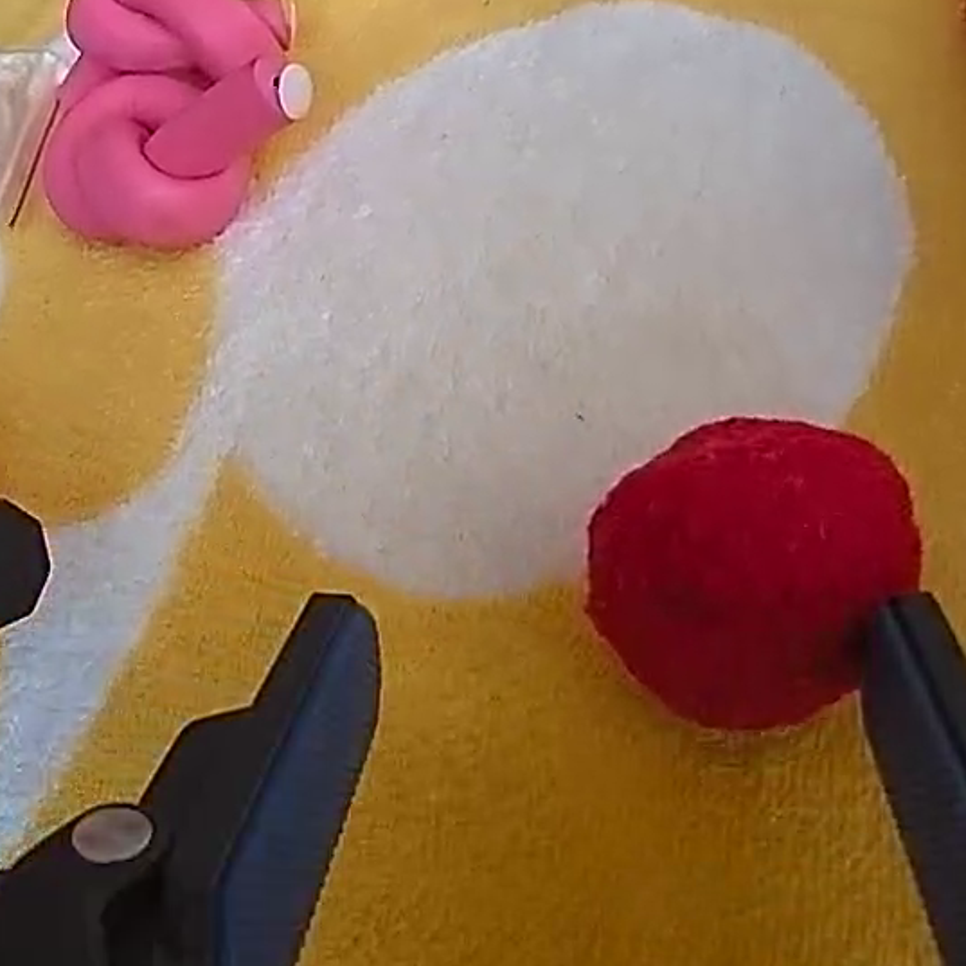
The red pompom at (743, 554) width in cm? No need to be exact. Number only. 4
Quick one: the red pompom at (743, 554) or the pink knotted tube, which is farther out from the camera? pink knotted tube
